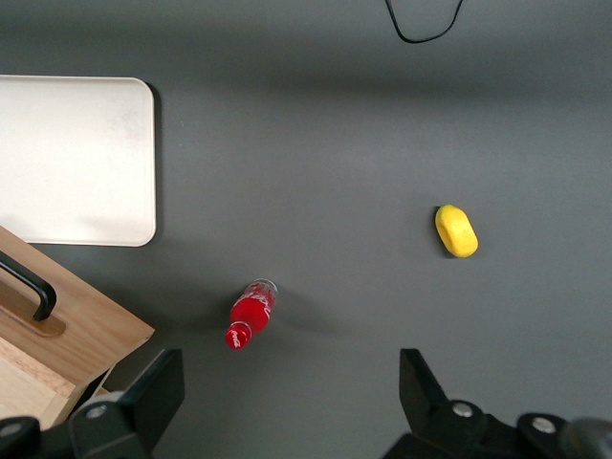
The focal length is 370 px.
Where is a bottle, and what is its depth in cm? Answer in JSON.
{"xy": [250, 316], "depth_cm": 47.6}
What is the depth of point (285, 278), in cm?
61.5
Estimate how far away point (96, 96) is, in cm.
58.8
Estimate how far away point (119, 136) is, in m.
0.594
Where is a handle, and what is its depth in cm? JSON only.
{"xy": [43, 289], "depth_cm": 34.5}
